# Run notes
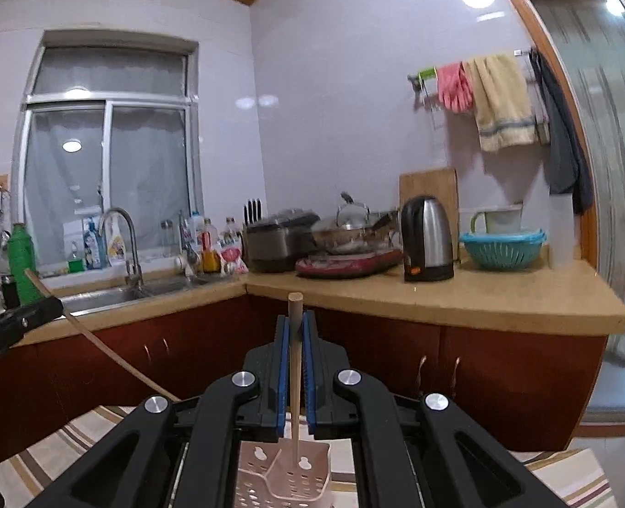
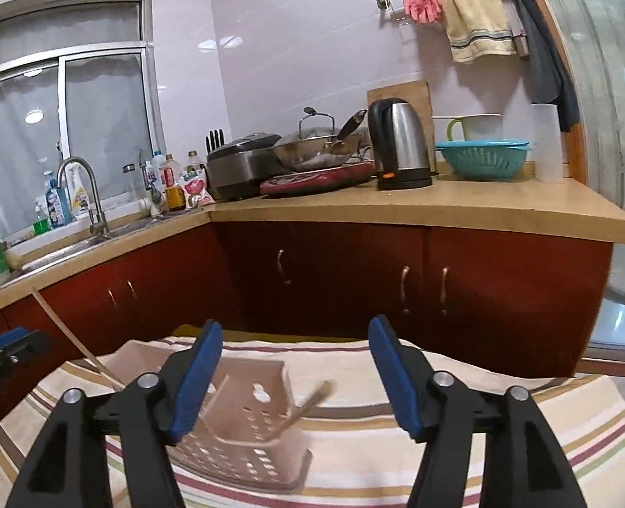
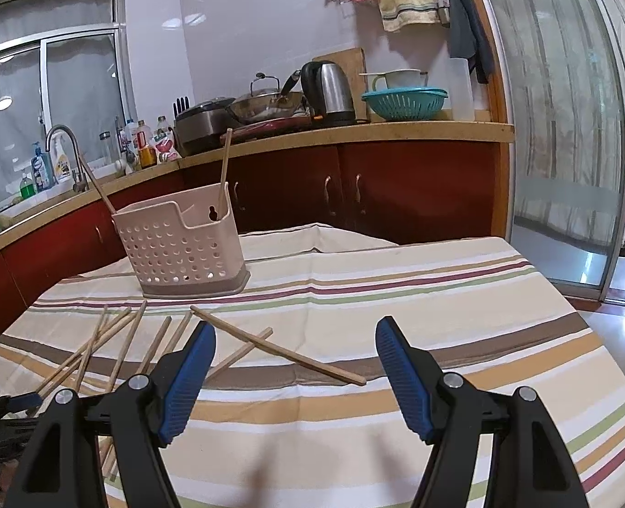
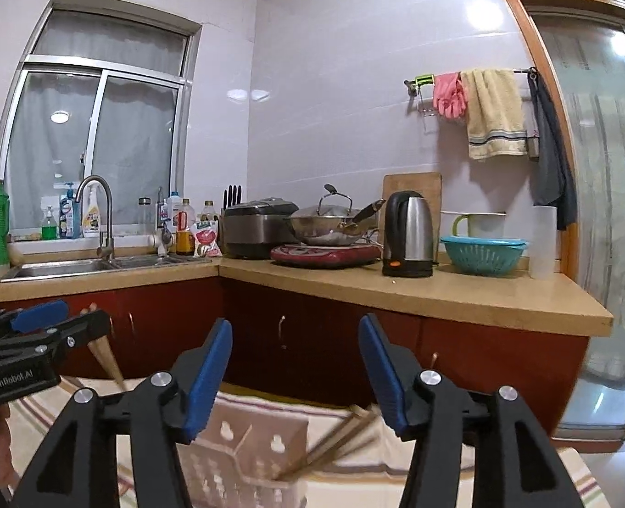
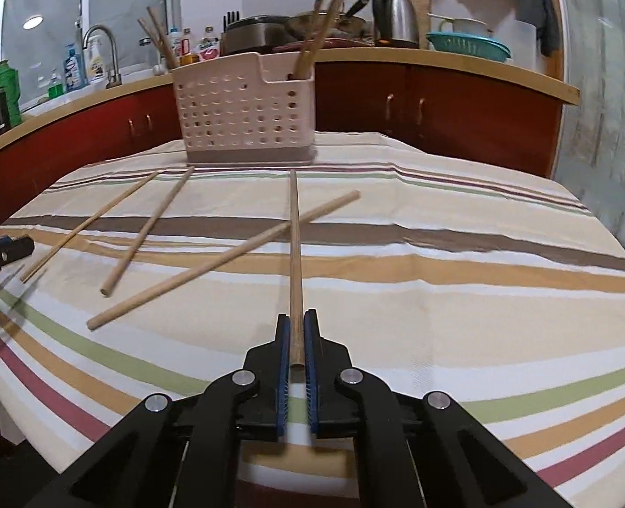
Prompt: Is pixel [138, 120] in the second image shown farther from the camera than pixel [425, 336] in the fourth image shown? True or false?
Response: True.

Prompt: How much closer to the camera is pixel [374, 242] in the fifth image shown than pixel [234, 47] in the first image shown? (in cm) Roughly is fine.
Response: 139 cm.

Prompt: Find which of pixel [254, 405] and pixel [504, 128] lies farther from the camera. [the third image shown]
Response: Pixel [504, 128].

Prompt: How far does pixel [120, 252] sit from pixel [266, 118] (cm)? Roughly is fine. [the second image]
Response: 104 cm.

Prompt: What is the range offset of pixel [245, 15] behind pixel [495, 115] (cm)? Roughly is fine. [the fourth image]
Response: 83 cm.

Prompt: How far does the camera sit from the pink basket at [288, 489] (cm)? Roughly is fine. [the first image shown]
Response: 26 cm.

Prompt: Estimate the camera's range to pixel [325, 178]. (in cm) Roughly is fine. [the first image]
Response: 144 cm.

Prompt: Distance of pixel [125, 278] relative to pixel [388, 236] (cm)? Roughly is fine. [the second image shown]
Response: 74 cm.

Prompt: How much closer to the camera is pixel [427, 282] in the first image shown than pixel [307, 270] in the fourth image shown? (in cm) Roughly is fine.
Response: 14 cm.

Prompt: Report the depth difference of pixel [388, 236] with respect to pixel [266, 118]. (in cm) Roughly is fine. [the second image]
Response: -84 cm.

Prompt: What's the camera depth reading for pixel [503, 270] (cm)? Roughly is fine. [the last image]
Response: 17 cm.

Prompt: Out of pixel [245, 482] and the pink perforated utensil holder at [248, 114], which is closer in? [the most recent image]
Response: Pixel [245, 482].

